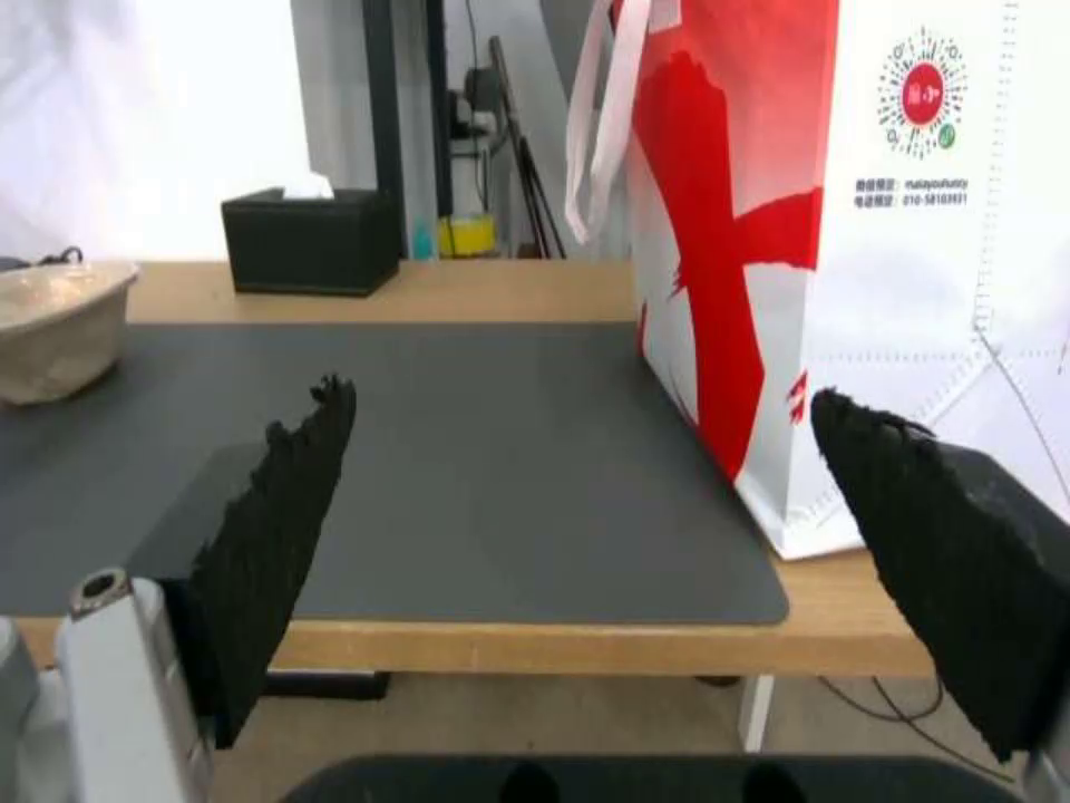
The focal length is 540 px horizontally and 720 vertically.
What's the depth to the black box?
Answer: Maybe 71.8cm.
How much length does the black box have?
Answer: Best guess, 23.5cm.
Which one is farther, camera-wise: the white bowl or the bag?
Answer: The more distant is the white bowl.
